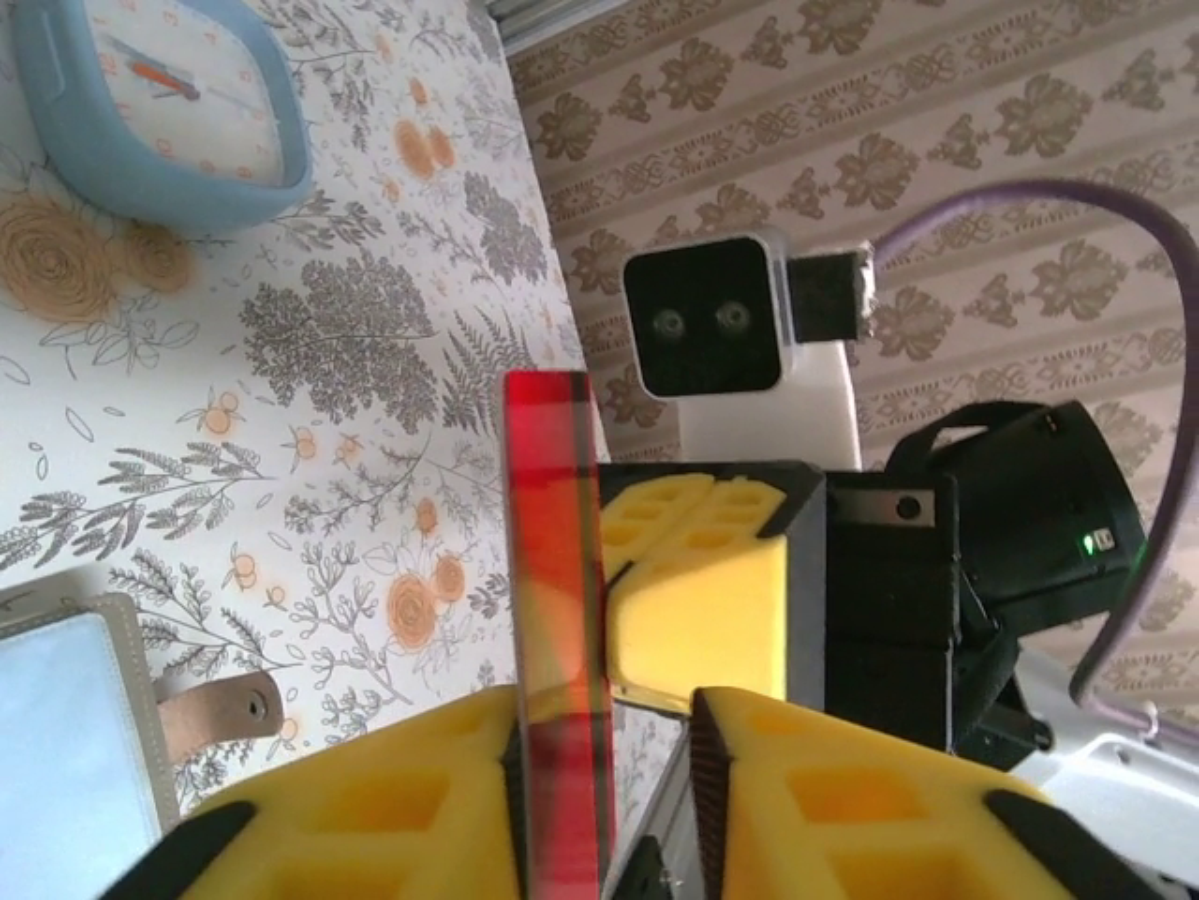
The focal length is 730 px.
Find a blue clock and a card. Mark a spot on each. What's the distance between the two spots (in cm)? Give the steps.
Blue clock: pixel (158, 94), depth ~ 26.4 cm
Card: pixel (559, 617), depth ~ 8.3 cm
Gap across the image ~ 21.7 cm
Depth gap = 26.4 - 8.3 = 18.1 cm
Straight-line distance = sqrt(gap across the image**2 + depth gap**2) = sqrt(21.7**2 + 18.1**2) = 28.3 cm
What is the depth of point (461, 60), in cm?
58.7
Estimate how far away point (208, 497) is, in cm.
28.6
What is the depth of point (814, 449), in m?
0.203
